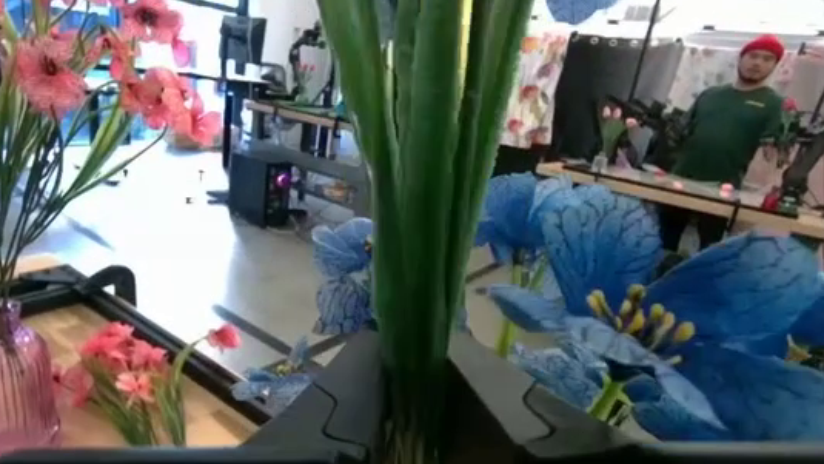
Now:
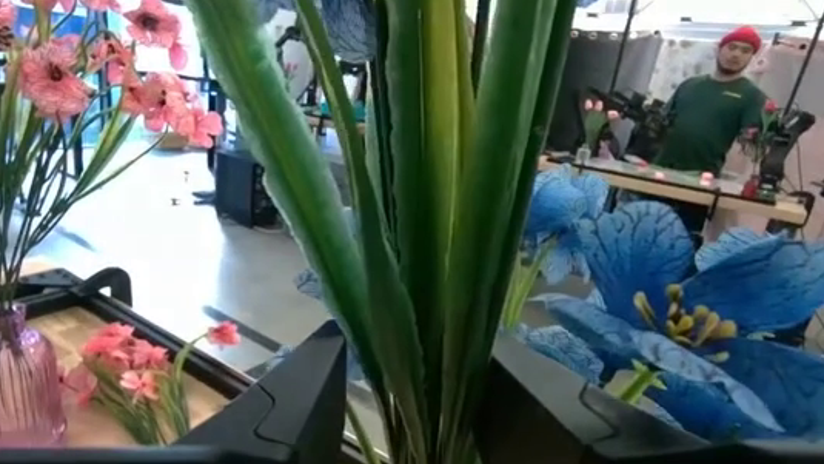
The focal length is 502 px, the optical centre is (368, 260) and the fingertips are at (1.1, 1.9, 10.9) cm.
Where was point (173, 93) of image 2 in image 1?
[170, 90]
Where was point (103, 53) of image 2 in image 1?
[98, 47]
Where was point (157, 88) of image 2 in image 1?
[156, 85]
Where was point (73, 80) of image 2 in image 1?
[68, 75]
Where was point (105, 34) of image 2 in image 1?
[101, 28]
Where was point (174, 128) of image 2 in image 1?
[172, 126]
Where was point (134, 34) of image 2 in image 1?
[133, 29]
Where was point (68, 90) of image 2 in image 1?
[63, 85]
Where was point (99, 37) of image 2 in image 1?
[96, 31]
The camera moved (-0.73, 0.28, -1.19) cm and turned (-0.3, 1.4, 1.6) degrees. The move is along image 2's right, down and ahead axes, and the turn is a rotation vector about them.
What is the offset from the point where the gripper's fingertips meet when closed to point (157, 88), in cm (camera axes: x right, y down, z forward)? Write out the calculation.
Match in image 1: (156, 85)
Lens distortion: small
Without the rotation = (156, 85) rotated by (0.3, -1.4, -1.6) degrees = (136, 86)
Disparity in x = 136 - 157 = -21 px
Pixels from centre = 136 - 368 = -232 px
Depth = (focal length * move right - pixels from centre * move ahead) / disparity = (502 * (-0.73) - (-232) * (-1.19)) / (-21) = (-366.46 - 276.08) / (-21) = -642.54 / (-21) = 30.6 cm
Right of the camera = (x - centre x) * depth / focal length = (157 - 368) * 30.6 / 502 = -12.9 cm
Down from the camera = (y - centre y) * depth / focal length = (88 - 260) * 30.6 / 502 = -10.5 cm
From the fingertips = (right, down, depth) - fingertips = (-12.9, -10.5, 30.6) - (1.1, 1.9, 10.9) = (-14.0, -12.4, 19.7) cm
Would closing now pinch that exact spot? no
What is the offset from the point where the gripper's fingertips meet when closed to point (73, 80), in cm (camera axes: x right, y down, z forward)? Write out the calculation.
Match in image 1: (68, 75)
Lens distortion: small
Without the rotation = (68, 75) rotated by (0.3, -1.4, -1.6) degrees = (45, 78)
Disparity in x = 45 - 73 = -28 px
Pixels from centre = 45 - 368 = -323 px
Depth = (focal length * move right - pixels from centre * move ahead) / disparity = (502 * (-0.73) - (-323) * (-1.19)) / (-28) = (-366.46 - 384.37) / (-28) = -750.83 / (-28) = 26.8 cm
Right of the camera ≈ -16.0 cm
Down from the camera ≈ -9.7 cm
From the fingertips = (right, down, depth) - fingertips = (-16.0, -9.7, 26.8) - (1.1, 1.9, 10.9) = (-17.1, -11.6, 15.9) cm
Would closing now pinch that exact spot? no
